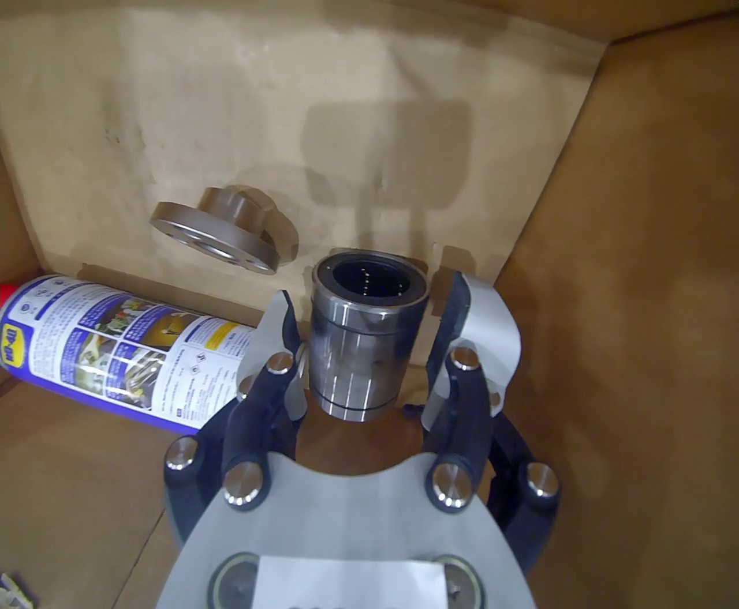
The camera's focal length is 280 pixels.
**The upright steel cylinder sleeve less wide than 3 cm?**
No.

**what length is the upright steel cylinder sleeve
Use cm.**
8 cm.

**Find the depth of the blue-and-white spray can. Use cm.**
13 cm.

